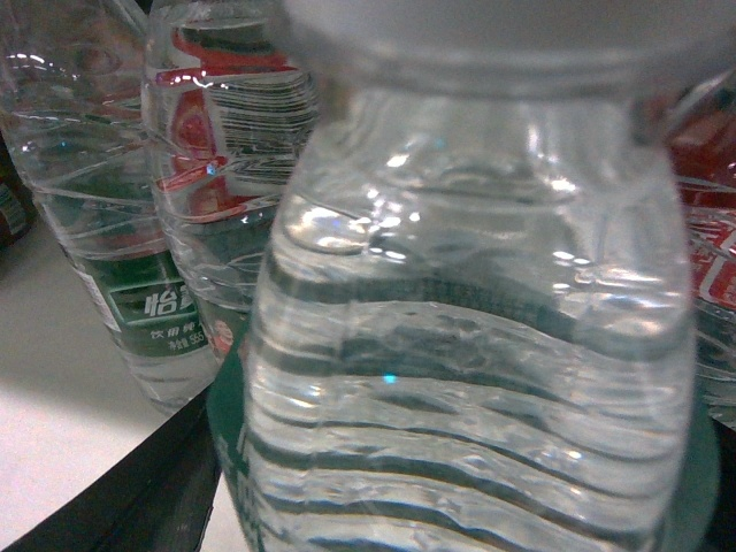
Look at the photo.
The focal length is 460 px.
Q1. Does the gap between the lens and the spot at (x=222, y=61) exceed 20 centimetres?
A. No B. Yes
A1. A.

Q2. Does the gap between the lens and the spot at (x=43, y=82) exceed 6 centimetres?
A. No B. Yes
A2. B.

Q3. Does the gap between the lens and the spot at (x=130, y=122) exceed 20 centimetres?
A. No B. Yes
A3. A.

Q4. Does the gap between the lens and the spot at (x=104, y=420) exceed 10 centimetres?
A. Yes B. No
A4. A.

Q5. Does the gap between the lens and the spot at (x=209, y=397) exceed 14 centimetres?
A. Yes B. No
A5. B.

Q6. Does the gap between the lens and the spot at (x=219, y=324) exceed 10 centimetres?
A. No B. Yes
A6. B.

